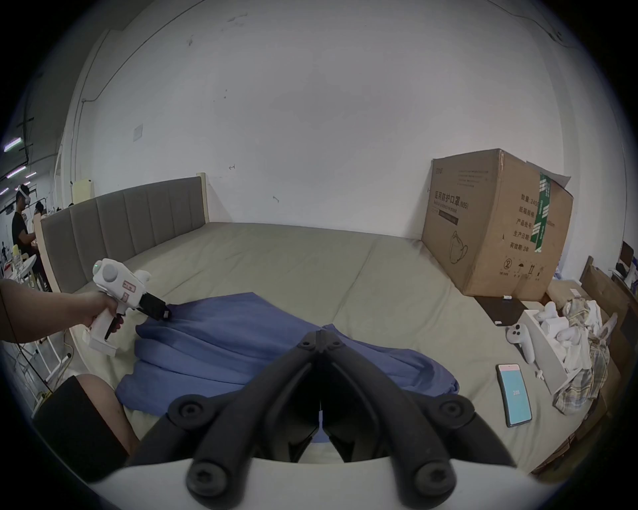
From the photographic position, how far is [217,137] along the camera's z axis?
1.044 metres

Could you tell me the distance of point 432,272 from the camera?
2.174ft

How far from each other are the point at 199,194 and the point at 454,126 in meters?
1.735

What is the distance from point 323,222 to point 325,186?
227 mm

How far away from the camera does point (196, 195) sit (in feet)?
3.654

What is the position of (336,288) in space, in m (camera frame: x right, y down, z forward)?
(0.053, 0.097, 0.551)

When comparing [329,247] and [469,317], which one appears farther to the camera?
[329,247]

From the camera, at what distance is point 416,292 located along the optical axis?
0.539m

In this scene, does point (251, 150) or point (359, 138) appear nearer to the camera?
point (359, 138)

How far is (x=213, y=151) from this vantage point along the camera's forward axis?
3.585 feet

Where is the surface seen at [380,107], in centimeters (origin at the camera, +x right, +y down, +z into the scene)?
(35.0, -83.7, 81.8)

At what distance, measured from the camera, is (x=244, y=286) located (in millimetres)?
535

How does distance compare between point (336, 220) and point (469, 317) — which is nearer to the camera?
point (469, 317)

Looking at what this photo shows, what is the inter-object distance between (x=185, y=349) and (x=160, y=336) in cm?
8.1

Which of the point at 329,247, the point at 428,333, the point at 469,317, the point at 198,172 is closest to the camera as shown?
the point at 428,333

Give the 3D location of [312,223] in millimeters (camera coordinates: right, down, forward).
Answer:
(-42, -199, 1170)

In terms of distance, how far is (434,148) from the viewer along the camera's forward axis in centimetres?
84.3

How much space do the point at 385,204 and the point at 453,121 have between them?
2.307 ft

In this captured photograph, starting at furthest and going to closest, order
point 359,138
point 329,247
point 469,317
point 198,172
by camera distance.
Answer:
point 198,172 → point 359,138 → point 329,247 → point 469,317

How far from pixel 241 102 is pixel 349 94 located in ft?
2.329

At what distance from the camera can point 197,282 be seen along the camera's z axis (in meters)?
0.532

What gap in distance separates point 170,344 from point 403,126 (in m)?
1.328

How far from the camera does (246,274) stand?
59.5 centimetres
